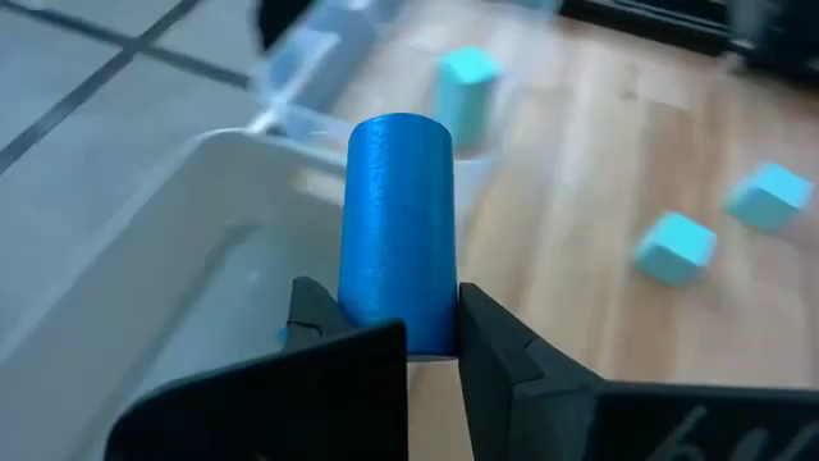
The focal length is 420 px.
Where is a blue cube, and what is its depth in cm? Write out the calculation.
Position in the image: (675, 249)
Opposite edges: (659, 279), (691, 221)
Span in the image = sqrt((691 - 659)**2 + (279 - 221)**2) = 66 px
True span ~ 4.0 cm
Depth = focal length * true span / span in the image = 420 * 4.0 / 66 = 25.5 cm
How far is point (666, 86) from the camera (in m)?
0.361
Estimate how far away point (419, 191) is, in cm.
10.1
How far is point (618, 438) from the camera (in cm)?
3.7
